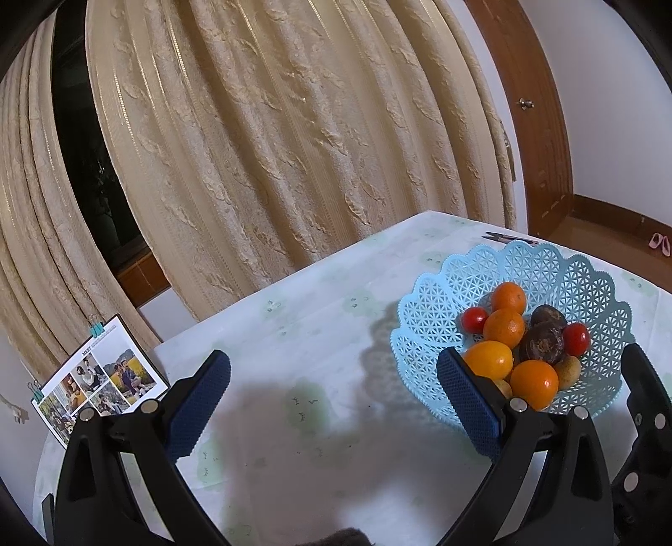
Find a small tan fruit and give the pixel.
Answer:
[568,371]

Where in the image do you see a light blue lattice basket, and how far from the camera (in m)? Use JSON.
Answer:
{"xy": [542, 261], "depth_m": 0.205}

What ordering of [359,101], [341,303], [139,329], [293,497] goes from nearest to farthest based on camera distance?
[293,497] < [341,303] < [139,329] < [359,101]

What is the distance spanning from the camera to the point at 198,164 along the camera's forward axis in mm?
454

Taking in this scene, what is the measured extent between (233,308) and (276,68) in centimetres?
58.7

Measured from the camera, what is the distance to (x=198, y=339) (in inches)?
15.48

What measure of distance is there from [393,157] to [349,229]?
0.864 ft

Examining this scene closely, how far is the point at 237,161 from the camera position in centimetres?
58.3

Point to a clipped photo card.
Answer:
(96, 378)

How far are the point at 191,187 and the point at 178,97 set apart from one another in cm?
21.9

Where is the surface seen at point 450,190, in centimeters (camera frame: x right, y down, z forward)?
(38.1, -28.3, 74.5)

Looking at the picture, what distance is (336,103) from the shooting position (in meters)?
0.61

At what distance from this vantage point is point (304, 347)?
30.6cm

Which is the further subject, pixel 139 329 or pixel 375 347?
pixel 139 329

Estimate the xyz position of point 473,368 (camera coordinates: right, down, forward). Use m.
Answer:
(0.103, 0.067, 0.161)

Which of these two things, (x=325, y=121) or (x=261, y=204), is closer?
(x=325, y=121)

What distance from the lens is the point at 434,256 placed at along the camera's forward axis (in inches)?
14.67

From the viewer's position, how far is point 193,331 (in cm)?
40.1

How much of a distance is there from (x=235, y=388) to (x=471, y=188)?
895mm

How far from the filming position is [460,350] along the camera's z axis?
0.21 metres
